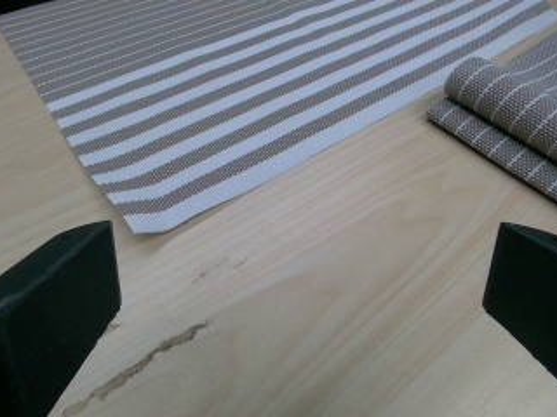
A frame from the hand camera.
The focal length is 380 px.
| depth to the soft roll at pixel (542, 112) | 0.224 meters |
| measured distance the surface at (194, 35) to the soft roll at pixel (542, 112) | 0.267 meters |
| estimated 3D distance, the surface at (335, 68) to the surface at (448, 263) | 0.180 meters |
| the surface at (493, 327) camera range | 0.183 meters |
| camera depth of the surface at (54, 313) | 0.065 meters |
